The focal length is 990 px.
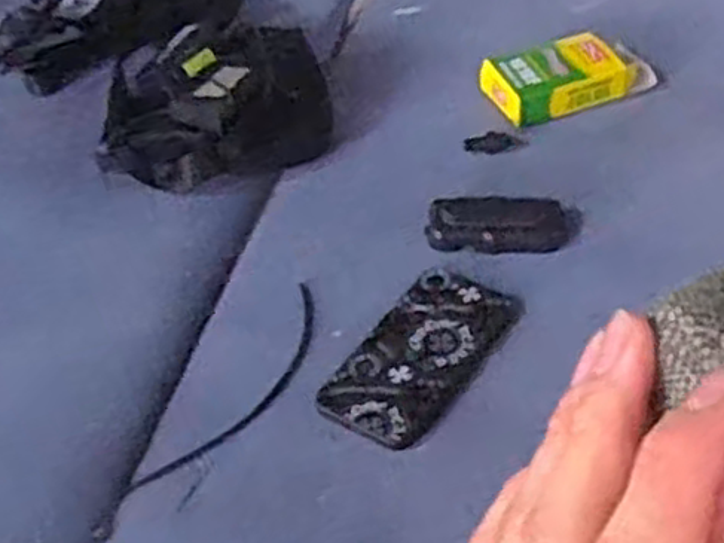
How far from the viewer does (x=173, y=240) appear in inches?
32.42

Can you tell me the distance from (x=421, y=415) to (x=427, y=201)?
0.23 metres

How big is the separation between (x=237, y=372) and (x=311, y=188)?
19.8 cm

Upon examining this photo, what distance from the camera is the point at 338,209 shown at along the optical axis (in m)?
0.84

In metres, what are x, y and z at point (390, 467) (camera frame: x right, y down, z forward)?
(0.019, 0.133, 0.662)

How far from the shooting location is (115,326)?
2.546ft

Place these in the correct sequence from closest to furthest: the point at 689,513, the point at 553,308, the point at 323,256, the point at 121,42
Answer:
the point at 689,513 → the point at 553,308 → the point at 323,256 → the point at 121,42

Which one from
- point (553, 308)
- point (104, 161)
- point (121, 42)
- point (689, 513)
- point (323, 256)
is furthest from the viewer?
point (121, 42)

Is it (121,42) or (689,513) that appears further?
(121,42)

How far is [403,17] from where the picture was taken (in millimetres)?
1052

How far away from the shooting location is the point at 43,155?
91.3 cm

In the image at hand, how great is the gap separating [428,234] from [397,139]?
0.13 meters

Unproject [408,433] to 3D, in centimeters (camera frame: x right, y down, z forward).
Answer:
(3.1, 11.0, 66.4)

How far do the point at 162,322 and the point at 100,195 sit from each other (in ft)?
0.50

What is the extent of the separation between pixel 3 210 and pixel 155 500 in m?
0.34

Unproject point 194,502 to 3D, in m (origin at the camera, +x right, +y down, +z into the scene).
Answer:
(-0.114, 0.156, 0.668)

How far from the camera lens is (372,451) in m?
0.67

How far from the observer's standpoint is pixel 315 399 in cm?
70.6

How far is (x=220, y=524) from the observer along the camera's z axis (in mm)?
659

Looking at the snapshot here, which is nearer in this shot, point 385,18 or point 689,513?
point 689,513

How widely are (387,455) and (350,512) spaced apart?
45 mm

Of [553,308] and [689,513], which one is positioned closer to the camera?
[689,513]

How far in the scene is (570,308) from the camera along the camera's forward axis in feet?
2.37
